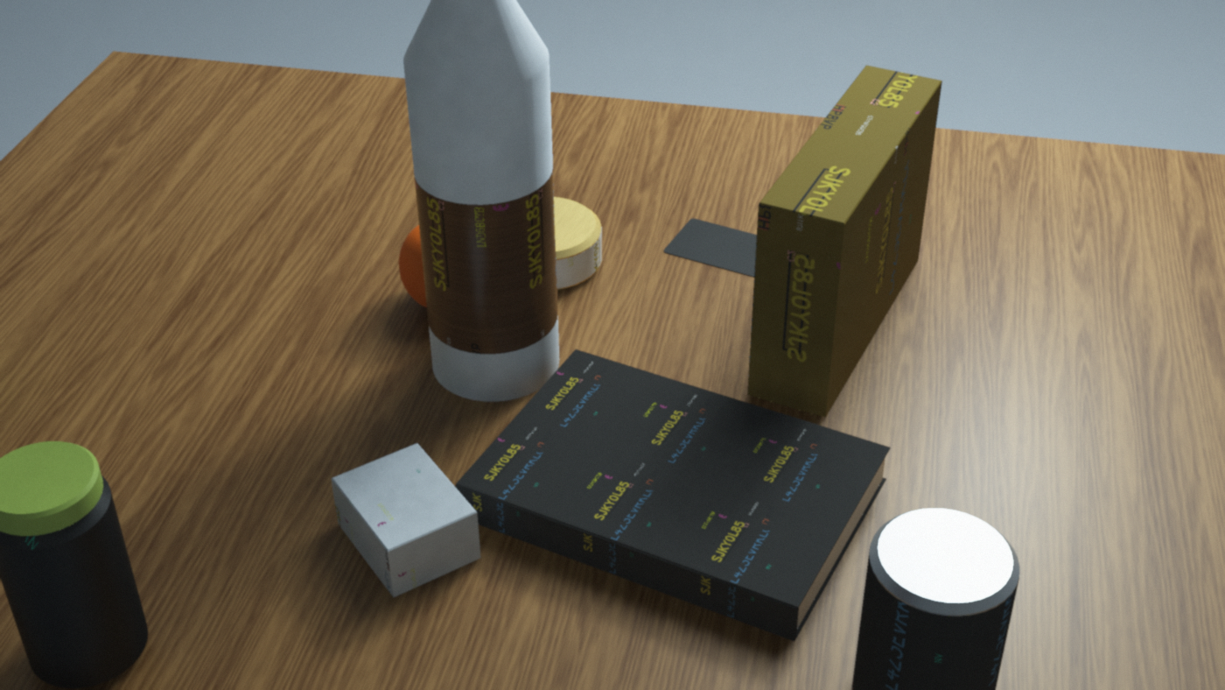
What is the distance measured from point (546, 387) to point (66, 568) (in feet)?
1.10

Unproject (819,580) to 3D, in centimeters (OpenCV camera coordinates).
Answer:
(11.9, 13.5, 89.7)

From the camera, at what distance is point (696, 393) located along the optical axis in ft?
3.31

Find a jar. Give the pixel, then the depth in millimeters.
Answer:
(67, 566), 793 millimeters

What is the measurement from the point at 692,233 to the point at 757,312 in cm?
21.6

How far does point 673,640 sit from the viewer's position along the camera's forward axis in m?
0.88

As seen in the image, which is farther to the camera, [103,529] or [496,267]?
[496,267]

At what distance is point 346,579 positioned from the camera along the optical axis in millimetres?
915

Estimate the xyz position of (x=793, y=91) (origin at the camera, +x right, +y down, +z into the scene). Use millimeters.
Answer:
(350, -490, 3014)

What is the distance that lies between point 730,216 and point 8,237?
0.56 metres

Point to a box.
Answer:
[406, 519]

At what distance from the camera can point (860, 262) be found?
3.294 feet

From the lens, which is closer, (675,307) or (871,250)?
(871,250)

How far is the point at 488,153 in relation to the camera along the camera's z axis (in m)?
0.93

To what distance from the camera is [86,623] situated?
2.685 ft

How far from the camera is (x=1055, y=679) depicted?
851 mm

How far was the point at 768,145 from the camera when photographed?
1319 mm

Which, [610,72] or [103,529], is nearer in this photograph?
[103,529]

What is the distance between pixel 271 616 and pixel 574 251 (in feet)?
1.21
